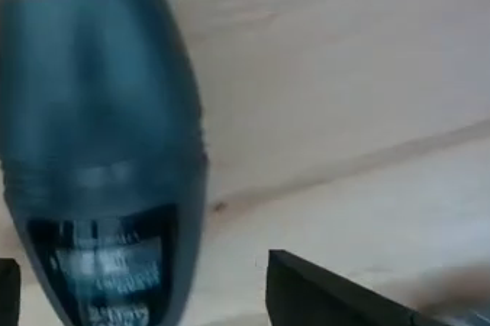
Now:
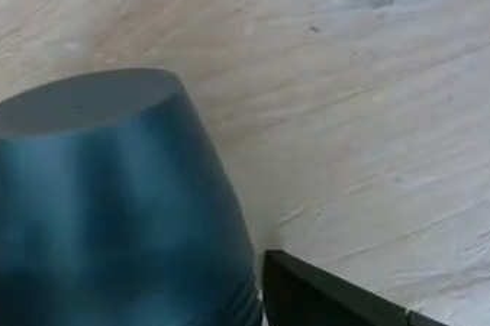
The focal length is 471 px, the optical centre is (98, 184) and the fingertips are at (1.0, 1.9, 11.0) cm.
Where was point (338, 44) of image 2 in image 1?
out of view
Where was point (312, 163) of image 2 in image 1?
[262, 60]
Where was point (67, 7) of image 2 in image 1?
out of view
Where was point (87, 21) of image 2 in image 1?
out of view
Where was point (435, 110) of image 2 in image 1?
[359, 20]
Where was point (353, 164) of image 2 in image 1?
[294, 63]
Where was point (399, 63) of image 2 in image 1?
out of view
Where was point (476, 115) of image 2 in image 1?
[388, 25]
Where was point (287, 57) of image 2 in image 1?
out of view
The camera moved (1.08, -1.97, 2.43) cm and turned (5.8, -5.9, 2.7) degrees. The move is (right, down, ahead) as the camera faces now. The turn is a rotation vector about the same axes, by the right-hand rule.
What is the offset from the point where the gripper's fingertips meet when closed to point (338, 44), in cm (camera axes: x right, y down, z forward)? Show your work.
In image 1: out of view, so can't triangulate
Depth ~ 9.4 cm
Right of the camera = (x - centre x) * depth / focal length = (338 - 98) * 9.4 / 471 = 4.8 cm
Down from the camera = (y - centre y) * depth / focal length = (44 - 184) * 9.4 / 471 = -2.8 cm
Offset = (right, down, depth) - fingertips = (4.8, -2.8, 9.4) - (1.0, 1.9, 11.0) = (3.8, -4.7, -1.6) cm
Between the fingers? no
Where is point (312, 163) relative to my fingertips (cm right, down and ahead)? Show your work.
In image 1: (262, 60)
Lens distortion: small
With the camera's turn undone = (262, 60) rotated by (-5.8, 5.9, -2.7) degrees = (309, 97)
Shift in y = 97 - 163 = -66 px
Pixels from centre = 97 - 184 = -87 px
Depth = (focal length * move down - pixels from centre * move ahead) / shift = (471 * (-1.97) - (-87) * 2.43) / (-66) = (-927.87 - (-211.41)) / (-66) = -716.46 / (-66) = 10.9 cm
Right of the camera = (x - centre x) * depth / focal length = (312 - 98) * 10.9 / 471 = 5.0 cm
Down from the camera = (y - centre y) * depth / focal length = (163 - 184) * 10.9 / 471 = -0.5 cm
Offset = (right, down, depth) - fingertips = (5.0, -0.5, 10.9) - (1.0, 1.9, 11.0) = (4.0, -2.4, -0.1) cm
Between the fingers? no
